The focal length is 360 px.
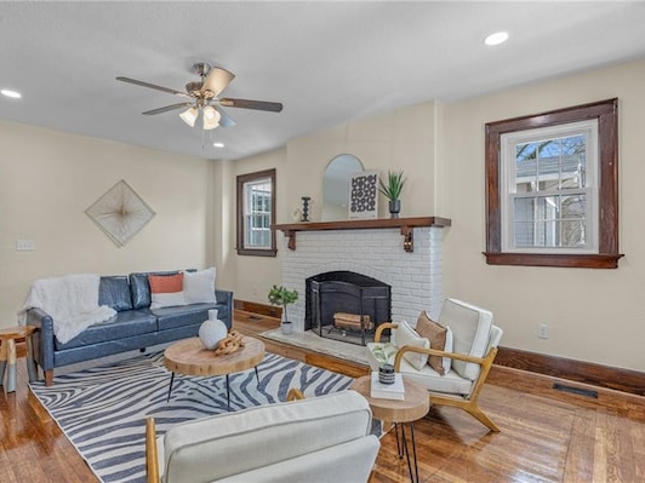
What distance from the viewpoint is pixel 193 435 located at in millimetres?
887

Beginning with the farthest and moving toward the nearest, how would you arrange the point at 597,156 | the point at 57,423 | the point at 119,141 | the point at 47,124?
the point at 119,141 → the point at 47,124 → the point at 597,156 → the point at 57,423

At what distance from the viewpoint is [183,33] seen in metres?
2.43

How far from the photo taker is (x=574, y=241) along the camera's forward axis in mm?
3446

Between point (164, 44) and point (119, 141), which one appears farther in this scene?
point (119, 141)

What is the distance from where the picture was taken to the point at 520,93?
12.0 ft

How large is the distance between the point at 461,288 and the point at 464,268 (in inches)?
8.9

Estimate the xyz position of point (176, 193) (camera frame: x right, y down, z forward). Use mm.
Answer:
(-2450, -810, 5912)

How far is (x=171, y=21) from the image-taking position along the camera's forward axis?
7.53 ft

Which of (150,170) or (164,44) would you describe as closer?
(164,44)

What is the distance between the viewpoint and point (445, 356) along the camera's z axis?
7.70 ft

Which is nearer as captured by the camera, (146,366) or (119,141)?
(146,366)

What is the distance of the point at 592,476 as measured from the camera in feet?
6.77

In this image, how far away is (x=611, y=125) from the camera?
10.6 feet

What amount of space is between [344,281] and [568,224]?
7.68 ft

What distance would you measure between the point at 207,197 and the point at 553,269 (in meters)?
5.19

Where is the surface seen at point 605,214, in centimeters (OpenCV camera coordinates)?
(237, -22, 325)

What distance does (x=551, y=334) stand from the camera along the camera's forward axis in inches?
139

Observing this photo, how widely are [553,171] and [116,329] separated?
4.42m

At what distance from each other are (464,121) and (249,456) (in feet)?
12.8

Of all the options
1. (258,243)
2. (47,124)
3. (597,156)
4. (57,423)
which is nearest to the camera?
(57,423)

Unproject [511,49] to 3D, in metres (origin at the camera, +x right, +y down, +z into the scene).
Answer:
(1.43, -1.47, 2.88)

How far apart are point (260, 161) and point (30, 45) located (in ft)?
12.1
